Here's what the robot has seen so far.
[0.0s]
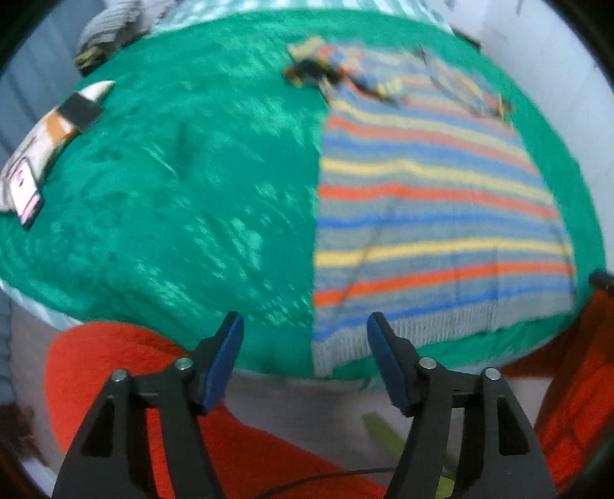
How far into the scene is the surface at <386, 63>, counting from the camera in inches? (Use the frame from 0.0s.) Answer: 12.1
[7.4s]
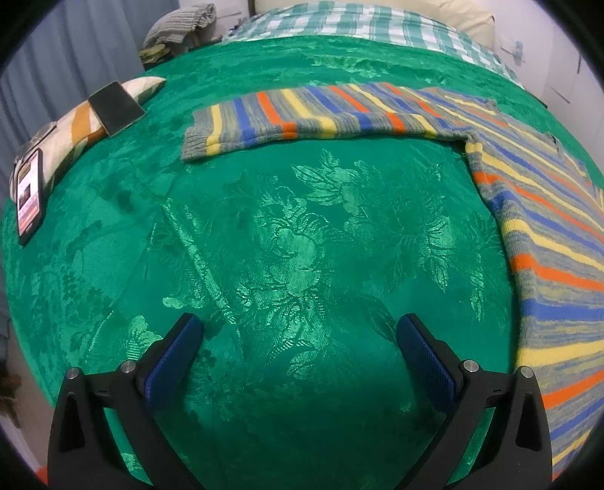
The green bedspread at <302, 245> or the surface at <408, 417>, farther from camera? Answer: green bedspread at <302, 245>
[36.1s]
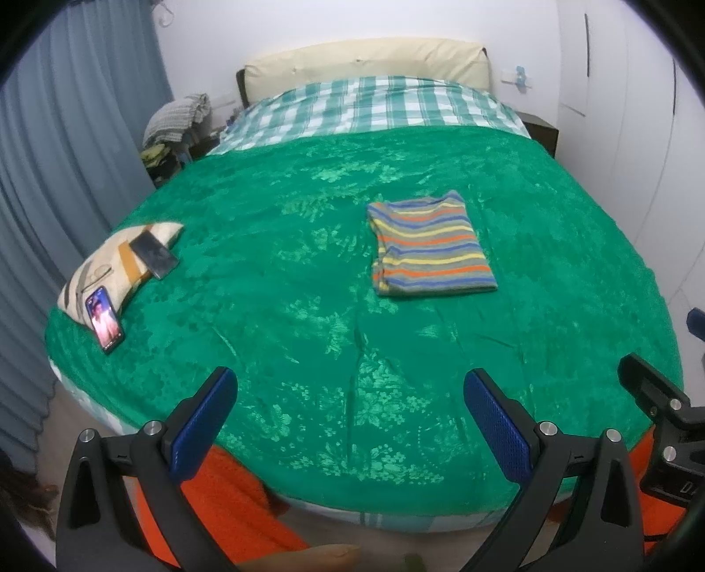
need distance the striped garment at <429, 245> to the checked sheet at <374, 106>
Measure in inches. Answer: 44.6
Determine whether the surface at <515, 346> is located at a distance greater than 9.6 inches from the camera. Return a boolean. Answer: true
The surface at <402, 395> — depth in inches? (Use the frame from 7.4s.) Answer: 3.0
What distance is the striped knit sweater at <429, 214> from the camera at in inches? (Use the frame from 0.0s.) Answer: 7.5
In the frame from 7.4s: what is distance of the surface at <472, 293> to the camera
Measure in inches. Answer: 3.8
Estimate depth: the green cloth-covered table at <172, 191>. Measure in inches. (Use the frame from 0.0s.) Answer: 7.7
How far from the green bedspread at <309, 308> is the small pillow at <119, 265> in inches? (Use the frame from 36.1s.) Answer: 21.4
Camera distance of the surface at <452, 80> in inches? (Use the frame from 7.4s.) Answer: 10.4
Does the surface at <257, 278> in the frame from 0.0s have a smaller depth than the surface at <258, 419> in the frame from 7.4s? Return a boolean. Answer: false
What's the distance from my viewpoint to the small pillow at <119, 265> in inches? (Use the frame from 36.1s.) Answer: 20.2
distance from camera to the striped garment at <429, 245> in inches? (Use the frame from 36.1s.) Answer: 17.9
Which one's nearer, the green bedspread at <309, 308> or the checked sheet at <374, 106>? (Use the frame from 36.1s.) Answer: green bedspread
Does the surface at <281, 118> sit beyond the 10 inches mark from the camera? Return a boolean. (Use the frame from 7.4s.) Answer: false
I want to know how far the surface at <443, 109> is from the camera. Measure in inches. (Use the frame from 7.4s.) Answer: 7.4
